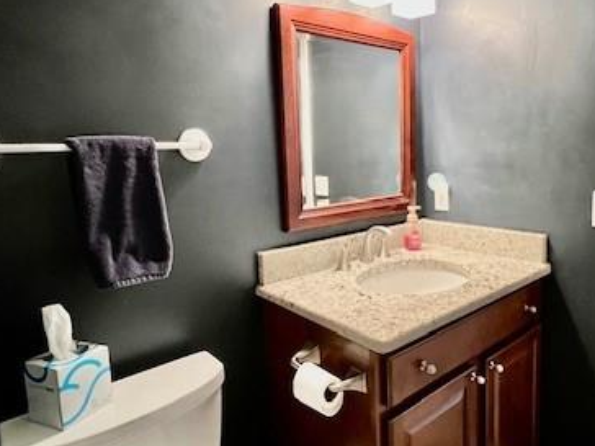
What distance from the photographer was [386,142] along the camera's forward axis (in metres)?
1.69

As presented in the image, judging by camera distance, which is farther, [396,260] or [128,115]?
[396,260]

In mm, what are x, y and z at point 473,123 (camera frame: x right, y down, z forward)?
(692, -389, 1577)

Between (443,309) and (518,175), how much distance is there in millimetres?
695

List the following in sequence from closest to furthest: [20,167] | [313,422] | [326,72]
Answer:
[20,167]
[313,422]
[326,72]

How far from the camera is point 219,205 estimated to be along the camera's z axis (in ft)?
4.36

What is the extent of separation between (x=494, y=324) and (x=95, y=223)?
43.9 inches

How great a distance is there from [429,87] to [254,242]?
38.9 inches

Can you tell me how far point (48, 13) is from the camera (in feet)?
3.46

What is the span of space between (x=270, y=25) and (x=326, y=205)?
619 millimetres

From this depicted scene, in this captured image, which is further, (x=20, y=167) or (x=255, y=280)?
(x=255, y=280)

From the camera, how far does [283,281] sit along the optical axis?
142 cm

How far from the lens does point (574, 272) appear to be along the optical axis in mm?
1354

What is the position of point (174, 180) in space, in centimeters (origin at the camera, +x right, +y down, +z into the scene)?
(-33, -12, 125)

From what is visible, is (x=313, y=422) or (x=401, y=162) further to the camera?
(x=401, y=162)

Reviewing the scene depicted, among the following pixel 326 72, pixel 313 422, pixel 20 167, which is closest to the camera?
pixel 20 167

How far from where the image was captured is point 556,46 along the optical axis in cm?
129

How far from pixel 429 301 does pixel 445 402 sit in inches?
10.8

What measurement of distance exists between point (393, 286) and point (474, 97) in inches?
31.1

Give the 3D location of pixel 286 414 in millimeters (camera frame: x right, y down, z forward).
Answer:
(-19, 588, 1380)

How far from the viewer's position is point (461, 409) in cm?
119

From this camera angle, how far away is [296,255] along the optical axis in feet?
4.78

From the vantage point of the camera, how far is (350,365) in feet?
3.53
